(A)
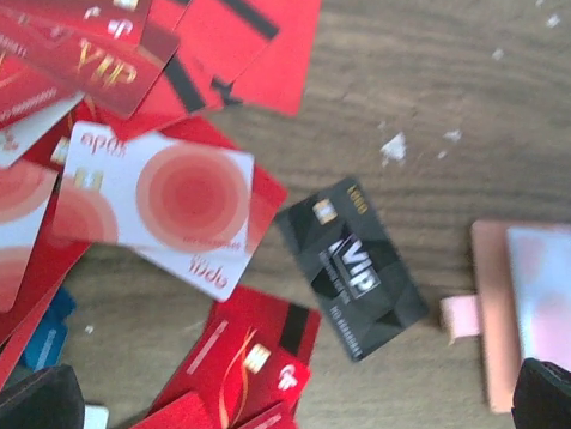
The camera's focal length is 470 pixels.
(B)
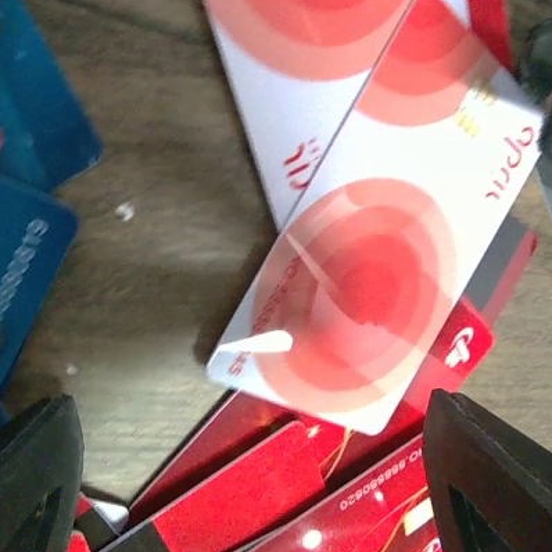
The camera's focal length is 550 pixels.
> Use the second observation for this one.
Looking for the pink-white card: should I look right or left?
Right.
